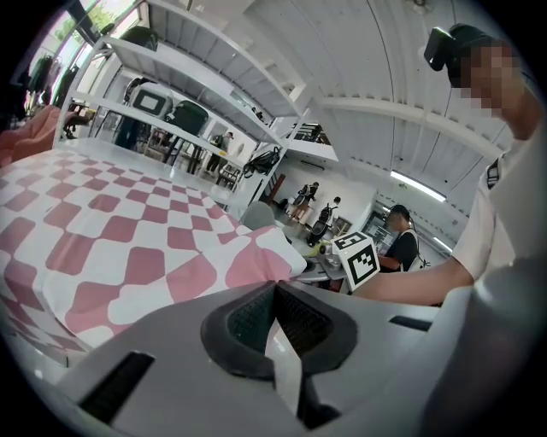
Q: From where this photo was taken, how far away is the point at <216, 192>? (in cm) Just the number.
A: 135.8
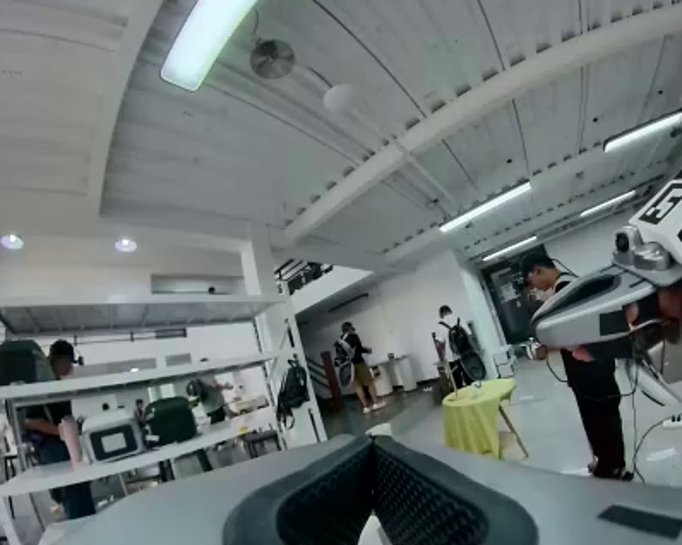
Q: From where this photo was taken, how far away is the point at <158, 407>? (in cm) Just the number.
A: 119.8
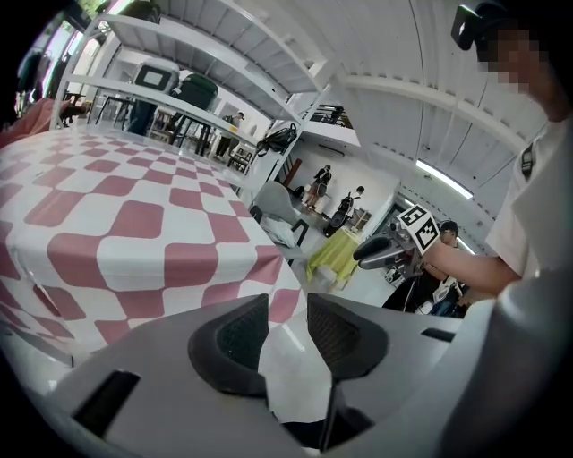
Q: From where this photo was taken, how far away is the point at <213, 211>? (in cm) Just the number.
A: 24.9
